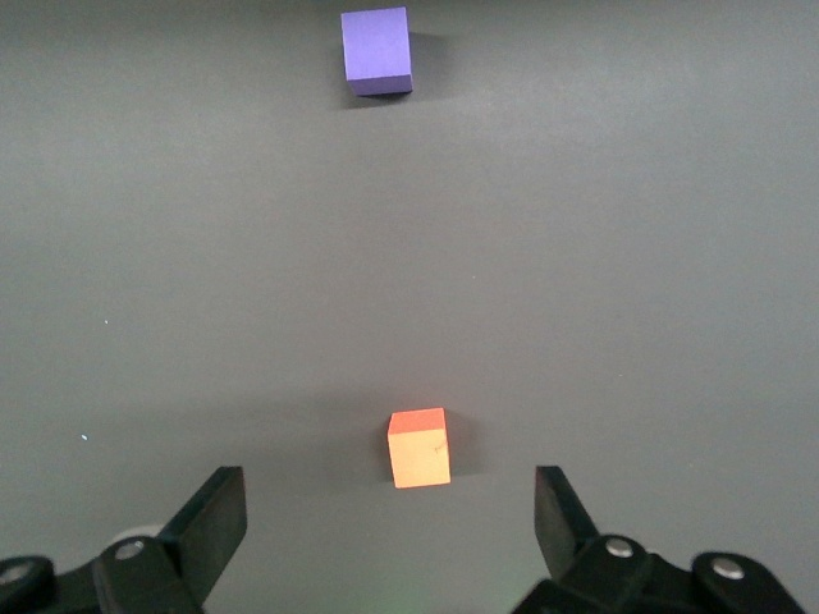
Q1. What's the grasp width for the orange block at (419, 448)?
A1. 6.3 cm

Q2. Can you tell how far the purple block at (376, 49) is from the camera?
A2. 45.9 cm

Q3. Judging from the image, how far is the purple block at (376, 49) from the orange block at (419, 448)?
A3. 39.8 cm

